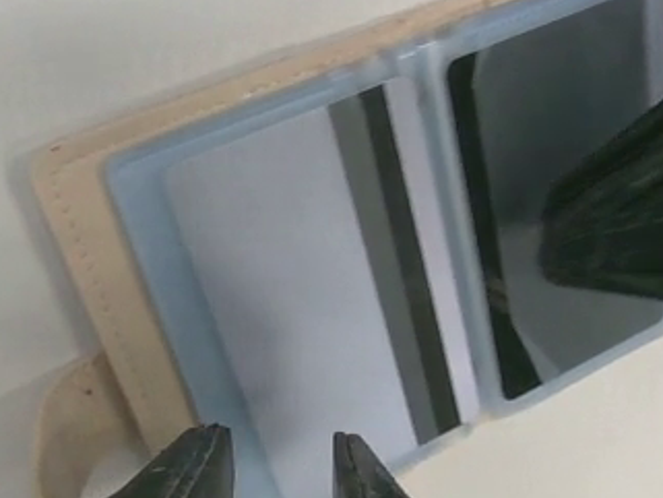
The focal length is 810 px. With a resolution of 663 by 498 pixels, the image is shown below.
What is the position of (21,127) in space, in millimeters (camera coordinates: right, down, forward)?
(-55, -21, 144)

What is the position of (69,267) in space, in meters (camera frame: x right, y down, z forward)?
(-0.050, 0.004, 0.153)

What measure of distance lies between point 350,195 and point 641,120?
0.199 feet

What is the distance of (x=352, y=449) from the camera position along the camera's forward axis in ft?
0.41

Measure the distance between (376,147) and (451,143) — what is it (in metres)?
0.02

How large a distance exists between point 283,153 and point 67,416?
0.224 feet

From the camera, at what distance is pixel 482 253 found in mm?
190

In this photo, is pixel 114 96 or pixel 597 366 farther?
pixel 597 366

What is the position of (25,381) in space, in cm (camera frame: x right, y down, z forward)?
(-6.0, 2.6, 15.4)

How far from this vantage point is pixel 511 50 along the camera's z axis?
0.18m

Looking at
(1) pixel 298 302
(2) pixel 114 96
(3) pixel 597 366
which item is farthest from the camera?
(3) pixel 597 366

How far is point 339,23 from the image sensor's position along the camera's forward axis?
0.17m

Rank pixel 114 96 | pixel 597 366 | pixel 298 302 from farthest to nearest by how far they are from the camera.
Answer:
pixel 597 366 > pixel 298 302 > pixel 114 96

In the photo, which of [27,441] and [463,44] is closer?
[27,441]

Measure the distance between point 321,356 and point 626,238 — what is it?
0.07 m

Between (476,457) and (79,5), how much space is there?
0.15 metres

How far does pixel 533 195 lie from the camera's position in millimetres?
193

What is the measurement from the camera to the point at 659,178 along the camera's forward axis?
0.494ft

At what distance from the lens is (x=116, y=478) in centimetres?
16.7

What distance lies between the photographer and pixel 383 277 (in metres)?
0.18

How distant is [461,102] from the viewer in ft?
0.59

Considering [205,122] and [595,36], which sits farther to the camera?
[595,36]
